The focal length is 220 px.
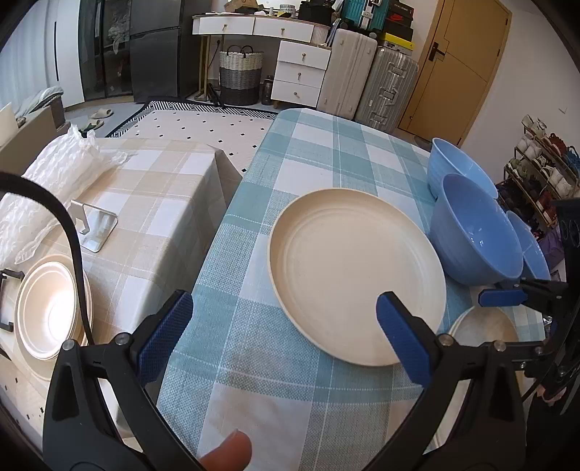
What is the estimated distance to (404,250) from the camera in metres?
0.281

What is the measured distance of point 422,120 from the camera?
2.232 metres

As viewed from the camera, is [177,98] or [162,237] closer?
[162,237]

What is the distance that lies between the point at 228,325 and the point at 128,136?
5.926 ft

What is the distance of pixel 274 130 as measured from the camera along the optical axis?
46.3 centimetres

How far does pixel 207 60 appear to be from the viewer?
1740mm

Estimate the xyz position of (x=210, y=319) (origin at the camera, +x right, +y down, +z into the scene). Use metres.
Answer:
(-0.071, 0.092, 0.195)

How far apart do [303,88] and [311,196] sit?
6.127 feet

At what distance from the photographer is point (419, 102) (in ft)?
6.774

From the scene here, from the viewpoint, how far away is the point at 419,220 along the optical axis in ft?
1.176

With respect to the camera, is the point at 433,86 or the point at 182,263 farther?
the point at 433,86

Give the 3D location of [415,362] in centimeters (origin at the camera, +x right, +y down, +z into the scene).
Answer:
(5.1, 5.2, 6.1)

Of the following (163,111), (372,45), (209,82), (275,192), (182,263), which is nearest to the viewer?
(275,192)

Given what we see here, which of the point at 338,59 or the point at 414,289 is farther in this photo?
the point at 338,59

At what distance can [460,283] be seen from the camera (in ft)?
0.815

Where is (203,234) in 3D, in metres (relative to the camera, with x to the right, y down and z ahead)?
(-0.192, 0.022, 0.507)

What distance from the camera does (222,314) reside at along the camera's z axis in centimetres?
20.0

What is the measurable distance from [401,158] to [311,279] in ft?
1.500

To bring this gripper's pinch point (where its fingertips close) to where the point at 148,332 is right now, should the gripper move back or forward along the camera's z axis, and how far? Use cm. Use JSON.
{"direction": "back", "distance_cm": 6.3}

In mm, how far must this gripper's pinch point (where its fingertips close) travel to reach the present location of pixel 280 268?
103

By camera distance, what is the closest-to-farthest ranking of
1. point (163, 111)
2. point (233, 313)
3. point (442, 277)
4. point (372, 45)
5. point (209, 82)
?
point (233, 313) < point (442, 277) < point (372, 45) < point (163, 111) < point (209, 82)

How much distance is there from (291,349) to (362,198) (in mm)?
228

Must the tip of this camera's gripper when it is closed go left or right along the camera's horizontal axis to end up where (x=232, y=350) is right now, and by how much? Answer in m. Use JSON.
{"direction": "left", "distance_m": 0.047}

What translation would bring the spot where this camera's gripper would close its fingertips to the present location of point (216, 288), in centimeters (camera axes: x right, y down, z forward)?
(-6.9, 3.1, 8.7)

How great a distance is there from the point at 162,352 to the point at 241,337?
132 millimetres

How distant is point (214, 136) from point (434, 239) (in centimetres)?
152.5

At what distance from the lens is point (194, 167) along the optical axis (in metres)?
0.494
